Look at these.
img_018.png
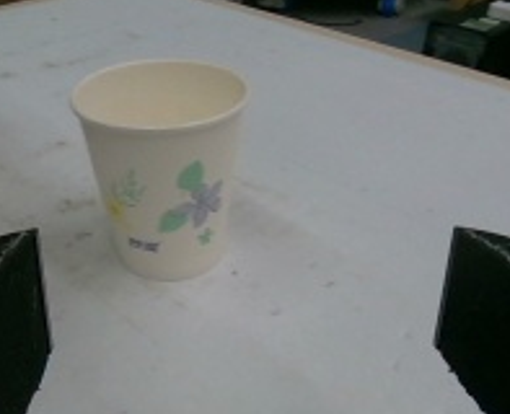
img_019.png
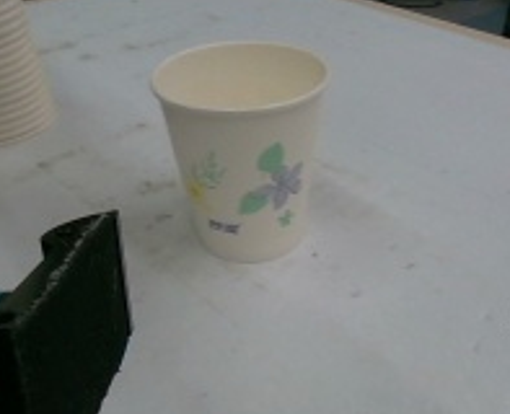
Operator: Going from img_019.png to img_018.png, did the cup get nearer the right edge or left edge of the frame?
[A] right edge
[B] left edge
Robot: B
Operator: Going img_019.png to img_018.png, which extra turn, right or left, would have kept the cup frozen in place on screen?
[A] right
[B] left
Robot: B
